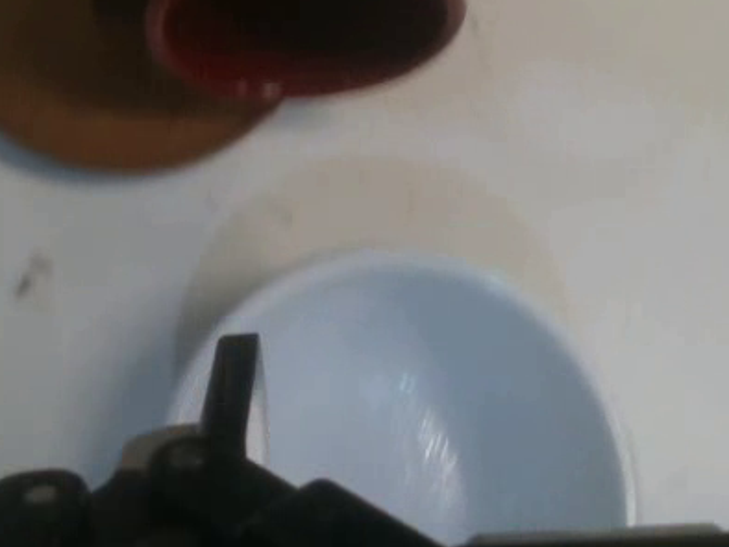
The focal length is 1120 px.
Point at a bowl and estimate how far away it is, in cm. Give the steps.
Location: (420, 388)
Opposite edges: (231, 313), (630, 473)
Span in the image = sqrt((630 - 231)^2 + (473 - 313)^2) = 430 px
Physical span: about 14.2 cm
Distance = focal length * physical span / span in the image = 1120 * 14.2 / 430 = 37.0 cm
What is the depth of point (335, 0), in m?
0.38
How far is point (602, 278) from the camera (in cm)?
41.1
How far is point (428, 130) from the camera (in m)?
0.42
